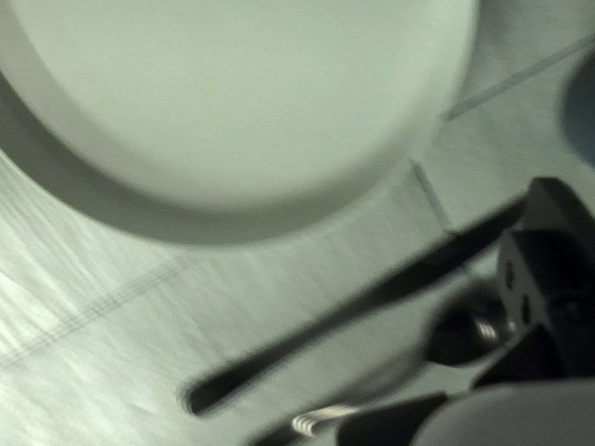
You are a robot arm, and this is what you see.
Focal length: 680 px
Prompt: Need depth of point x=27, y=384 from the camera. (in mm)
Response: The camera is 405 millimetres from point x=27, y=384.

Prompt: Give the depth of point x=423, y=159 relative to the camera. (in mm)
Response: Maybe 374 millimetres.

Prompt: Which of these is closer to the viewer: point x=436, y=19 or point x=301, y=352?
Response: Point x=436, y=19 is closer to the camera.

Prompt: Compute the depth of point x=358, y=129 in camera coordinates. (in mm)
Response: Somewhere near 364 millimetres.

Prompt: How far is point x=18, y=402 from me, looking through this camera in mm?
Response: The camera is 409 millimetres from point x=18, y=402.

